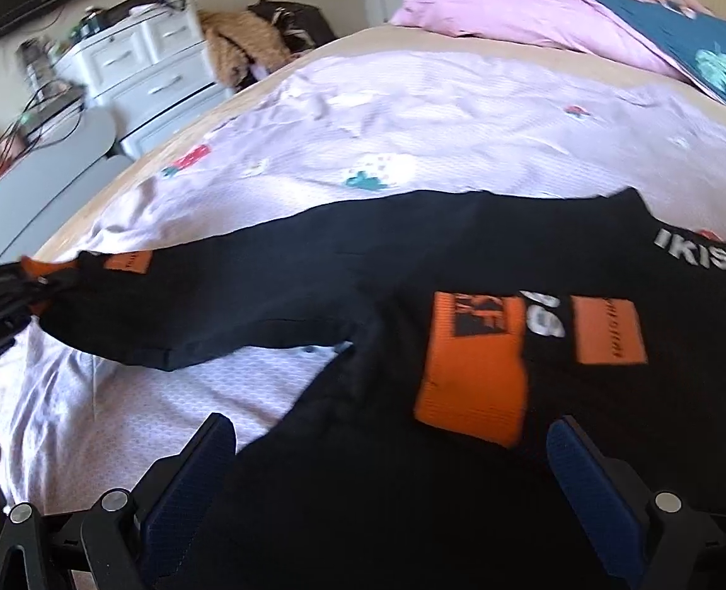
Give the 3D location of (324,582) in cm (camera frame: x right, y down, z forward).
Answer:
(-1.8, 11.8, 12.8)

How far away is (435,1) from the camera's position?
2.808 ft

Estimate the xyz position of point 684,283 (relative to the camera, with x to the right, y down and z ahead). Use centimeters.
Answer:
(22.0, -1.1, 19.8)

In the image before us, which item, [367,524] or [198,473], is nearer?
[198,473]

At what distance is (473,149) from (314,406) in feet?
0.939

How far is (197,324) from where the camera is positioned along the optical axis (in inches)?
9.70

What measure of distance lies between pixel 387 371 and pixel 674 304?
0.190 metres

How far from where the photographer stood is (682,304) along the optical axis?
7.34 inches

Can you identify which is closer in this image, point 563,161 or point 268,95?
point 563,161

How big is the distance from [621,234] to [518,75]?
1.184 feet

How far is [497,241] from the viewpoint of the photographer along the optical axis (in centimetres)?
24.9

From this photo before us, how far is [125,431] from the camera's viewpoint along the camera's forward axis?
0.205 metres

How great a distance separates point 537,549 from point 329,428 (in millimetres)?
113

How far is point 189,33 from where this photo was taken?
116.7cm

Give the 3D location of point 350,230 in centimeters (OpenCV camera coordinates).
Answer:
(-0.9, -4.7, 27.8)

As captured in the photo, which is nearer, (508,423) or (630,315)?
(508,423)

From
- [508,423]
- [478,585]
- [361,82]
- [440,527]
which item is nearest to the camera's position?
[478,585]

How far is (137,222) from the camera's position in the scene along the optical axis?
380mm

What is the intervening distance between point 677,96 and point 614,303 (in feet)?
1.625

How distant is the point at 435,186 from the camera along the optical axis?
31.8 centimetres

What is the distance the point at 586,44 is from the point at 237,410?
1.054m

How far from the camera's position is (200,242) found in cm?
31.9

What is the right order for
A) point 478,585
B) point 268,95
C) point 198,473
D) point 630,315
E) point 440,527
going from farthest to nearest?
1. point 268,95
2. point 630,315
3. point 440,527
4. point 478,585
5. point 198,473
